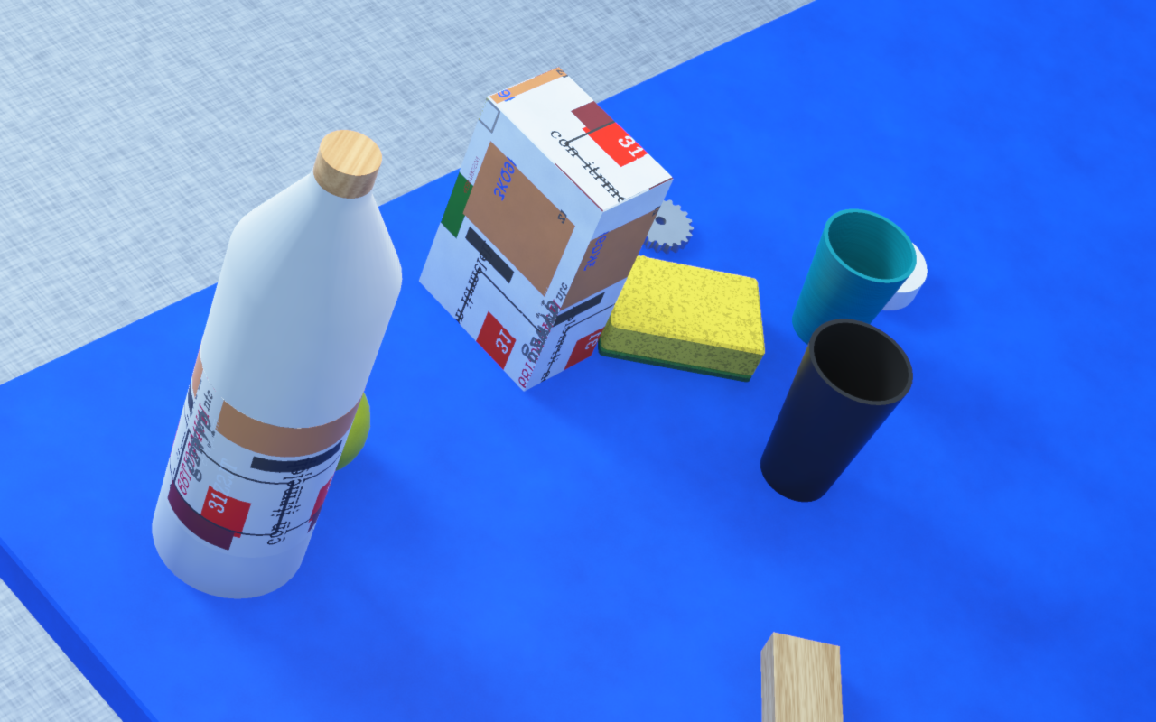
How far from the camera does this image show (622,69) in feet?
9.942

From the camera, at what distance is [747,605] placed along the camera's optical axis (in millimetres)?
1401

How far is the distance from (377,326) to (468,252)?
0.301 metres

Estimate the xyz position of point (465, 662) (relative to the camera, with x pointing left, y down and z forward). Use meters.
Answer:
(0.064, 0.171, 1.312)

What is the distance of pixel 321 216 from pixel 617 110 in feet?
1.918

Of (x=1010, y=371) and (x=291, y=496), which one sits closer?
(x=291, y=496)

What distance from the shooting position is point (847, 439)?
1.412 m

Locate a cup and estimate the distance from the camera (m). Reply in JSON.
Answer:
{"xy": [853, 271], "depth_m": 1.497}

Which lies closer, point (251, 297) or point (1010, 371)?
point (251, 297)

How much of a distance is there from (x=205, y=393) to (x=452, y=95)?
174.0 cm

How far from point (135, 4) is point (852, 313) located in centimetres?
154.7

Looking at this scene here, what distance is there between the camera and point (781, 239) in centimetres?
162.4

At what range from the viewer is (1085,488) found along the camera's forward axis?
155.3 centimetres

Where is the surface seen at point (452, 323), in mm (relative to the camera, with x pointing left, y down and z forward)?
(80, -24, 1479)

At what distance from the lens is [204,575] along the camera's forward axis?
1.279m

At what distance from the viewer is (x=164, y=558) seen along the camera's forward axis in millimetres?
1292

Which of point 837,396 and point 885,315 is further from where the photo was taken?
point 885,315

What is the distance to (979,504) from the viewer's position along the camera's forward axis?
1514 mm
